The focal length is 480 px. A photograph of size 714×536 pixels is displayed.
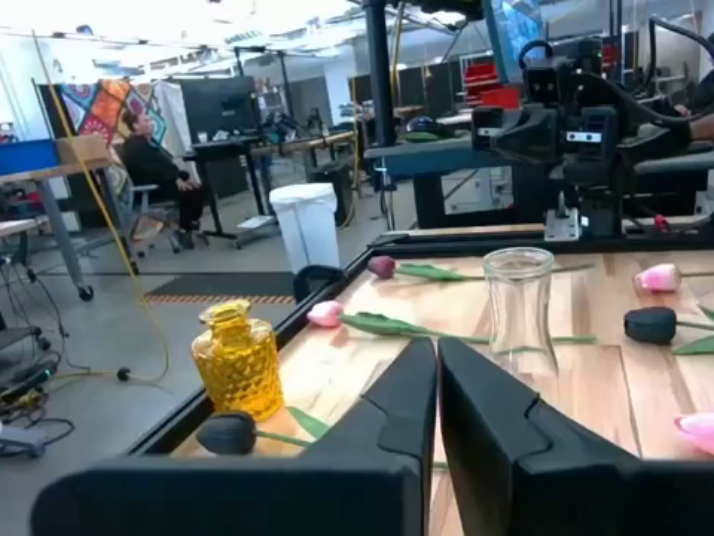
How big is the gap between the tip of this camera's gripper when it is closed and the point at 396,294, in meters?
0.554

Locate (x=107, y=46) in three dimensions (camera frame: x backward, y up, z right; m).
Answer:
(-5.161, 2.283, -2.563)

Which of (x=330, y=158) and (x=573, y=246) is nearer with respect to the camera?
(x=573, y=246)

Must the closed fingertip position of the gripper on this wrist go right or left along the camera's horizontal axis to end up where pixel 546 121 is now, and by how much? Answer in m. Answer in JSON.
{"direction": "right", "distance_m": 0.193}

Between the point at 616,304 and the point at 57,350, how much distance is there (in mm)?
3209

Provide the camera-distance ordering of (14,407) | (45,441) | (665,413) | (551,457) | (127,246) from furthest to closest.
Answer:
(127,246) → (14,407) → (45,441) → (665,413) → (551,457)

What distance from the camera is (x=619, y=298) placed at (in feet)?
1.742

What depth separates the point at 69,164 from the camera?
141.94 inches

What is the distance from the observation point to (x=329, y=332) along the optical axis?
58.1 centimetres

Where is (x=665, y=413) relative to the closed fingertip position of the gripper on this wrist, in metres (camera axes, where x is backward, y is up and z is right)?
(-0.234, -0.089, 0.214)

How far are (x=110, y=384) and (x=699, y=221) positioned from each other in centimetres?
253.2

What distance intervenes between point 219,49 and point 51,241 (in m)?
2.632

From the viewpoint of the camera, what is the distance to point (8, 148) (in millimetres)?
3309

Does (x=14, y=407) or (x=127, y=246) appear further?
(x=127, y=246)

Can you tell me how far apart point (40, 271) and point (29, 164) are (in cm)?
129.1

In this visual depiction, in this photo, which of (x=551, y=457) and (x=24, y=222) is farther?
(x=24, y=222)

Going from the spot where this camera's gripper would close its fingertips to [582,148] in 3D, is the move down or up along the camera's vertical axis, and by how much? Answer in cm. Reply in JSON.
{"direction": "up", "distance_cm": 15.5}

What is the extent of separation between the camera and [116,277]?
4.203 metres

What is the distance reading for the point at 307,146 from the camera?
506.9cm

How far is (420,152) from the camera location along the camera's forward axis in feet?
3.617

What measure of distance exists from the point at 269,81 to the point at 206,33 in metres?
0.827

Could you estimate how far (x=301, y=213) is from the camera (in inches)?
133.16

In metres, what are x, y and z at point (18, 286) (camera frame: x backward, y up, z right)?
(-3.958, -0.148, -2.649)

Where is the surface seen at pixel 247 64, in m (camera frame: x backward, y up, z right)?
(-5.428, 2.243, -1.197)

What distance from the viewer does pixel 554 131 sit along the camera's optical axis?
0.522 metres

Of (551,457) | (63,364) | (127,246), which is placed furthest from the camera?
(127,246)

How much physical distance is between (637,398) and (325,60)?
5727mm
